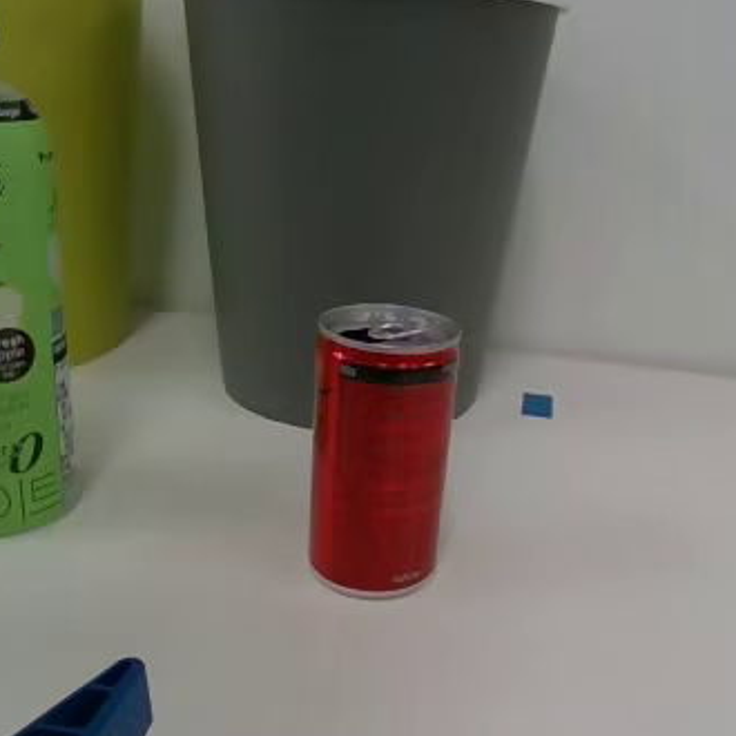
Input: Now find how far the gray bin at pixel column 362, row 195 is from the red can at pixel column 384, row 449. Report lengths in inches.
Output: 6 inches
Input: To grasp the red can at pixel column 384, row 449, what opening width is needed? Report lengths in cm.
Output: 5 centimeters
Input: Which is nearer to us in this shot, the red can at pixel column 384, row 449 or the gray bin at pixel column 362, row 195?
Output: the red can
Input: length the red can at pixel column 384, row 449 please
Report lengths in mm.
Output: 113 millimeters
